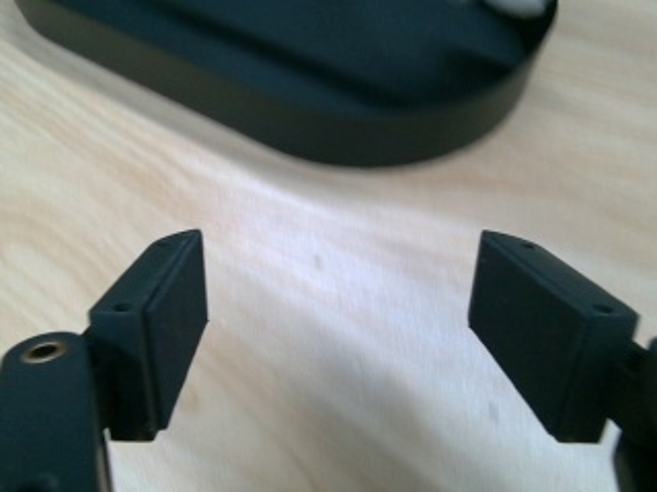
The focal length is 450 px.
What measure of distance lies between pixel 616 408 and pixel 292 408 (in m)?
0.084

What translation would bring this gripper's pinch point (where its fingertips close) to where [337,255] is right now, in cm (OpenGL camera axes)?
(0.1, 0.5, -4.5)

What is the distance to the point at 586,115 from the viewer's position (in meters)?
0.193

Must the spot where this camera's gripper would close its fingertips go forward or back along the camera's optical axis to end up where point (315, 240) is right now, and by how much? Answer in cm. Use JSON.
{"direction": "forward", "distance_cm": 4.8}

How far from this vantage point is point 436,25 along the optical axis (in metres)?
0.225

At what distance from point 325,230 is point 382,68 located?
9.3 cm

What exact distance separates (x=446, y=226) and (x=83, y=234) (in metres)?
0.135

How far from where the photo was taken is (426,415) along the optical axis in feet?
0.428

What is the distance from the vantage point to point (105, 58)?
204 millimetres

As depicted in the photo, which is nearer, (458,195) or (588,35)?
(458,195)

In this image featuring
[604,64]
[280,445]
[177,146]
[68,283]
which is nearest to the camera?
[280,445]

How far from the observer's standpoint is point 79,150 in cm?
18.5

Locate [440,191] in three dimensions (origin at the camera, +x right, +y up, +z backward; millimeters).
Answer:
(42, 21, -172)

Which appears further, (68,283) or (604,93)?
(604,93)

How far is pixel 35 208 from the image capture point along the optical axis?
0.169m

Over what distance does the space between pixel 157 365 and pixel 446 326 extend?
9.8 cm

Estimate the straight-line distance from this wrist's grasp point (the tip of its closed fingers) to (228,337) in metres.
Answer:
0.050

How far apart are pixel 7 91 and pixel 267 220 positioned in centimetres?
15.3

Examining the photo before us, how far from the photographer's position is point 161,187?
0.174 metres

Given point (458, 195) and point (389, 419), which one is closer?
point (389, 419)

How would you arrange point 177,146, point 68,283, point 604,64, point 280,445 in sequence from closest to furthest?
point 280,445, point 68,283, point 177,146, point 604,64

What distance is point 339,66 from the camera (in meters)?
0.209

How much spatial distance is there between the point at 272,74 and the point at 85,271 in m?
0.120

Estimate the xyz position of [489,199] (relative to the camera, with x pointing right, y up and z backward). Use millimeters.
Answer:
(60, 17, -170)

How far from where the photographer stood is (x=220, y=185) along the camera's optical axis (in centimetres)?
17.4

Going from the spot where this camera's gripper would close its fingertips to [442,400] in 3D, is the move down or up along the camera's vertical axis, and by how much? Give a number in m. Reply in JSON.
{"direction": "down", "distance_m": 0.037}

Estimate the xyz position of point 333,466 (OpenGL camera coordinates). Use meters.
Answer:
(0.001, -0.061, -0.123)
